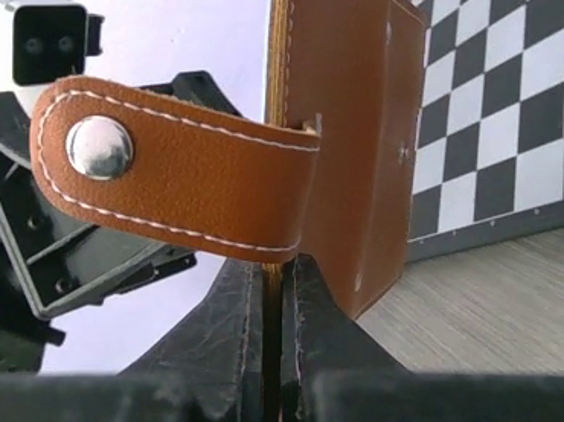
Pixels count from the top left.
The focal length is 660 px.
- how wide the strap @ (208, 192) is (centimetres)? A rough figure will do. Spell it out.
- two centimetres
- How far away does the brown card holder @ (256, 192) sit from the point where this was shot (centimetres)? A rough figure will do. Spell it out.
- ten centimetres
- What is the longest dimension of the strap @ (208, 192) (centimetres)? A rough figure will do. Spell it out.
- four centimetres
